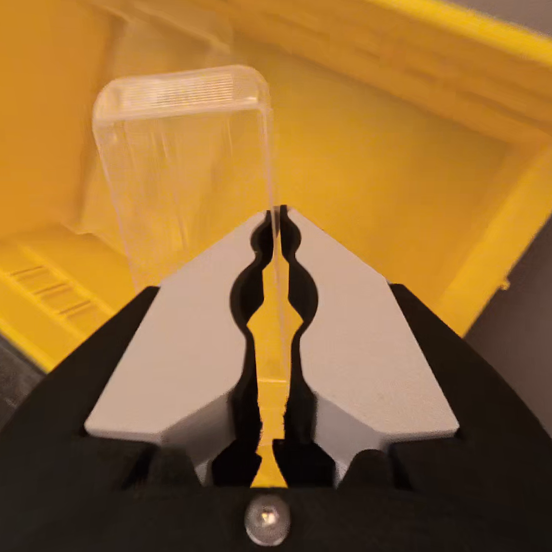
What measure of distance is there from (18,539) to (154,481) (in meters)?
0.018

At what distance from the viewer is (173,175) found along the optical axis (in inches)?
5.92

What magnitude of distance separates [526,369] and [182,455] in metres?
0.211

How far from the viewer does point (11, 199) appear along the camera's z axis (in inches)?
10.67

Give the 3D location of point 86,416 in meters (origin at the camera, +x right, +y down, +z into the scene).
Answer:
(-0.032, 0.023, 0.069)

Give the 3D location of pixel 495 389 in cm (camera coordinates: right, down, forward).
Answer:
(4.0, 2.0, 7.2)

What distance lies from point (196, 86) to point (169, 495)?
0.110 meters

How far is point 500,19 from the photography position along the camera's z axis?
17.3 cm

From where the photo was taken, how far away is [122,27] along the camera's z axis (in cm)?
25.6

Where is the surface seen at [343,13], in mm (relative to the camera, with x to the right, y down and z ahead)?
(23, -89, 125)

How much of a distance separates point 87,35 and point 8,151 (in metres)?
0.091

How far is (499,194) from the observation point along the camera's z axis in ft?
0.563

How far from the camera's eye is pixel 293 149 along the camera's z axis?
0.754ft

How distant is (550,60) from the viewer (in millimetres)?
93

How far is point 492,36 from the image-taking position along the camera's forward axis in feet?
0.317

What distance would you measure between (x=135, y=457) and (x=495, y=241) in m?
0.151

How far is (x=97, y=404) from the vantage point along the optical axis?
0.233 feet
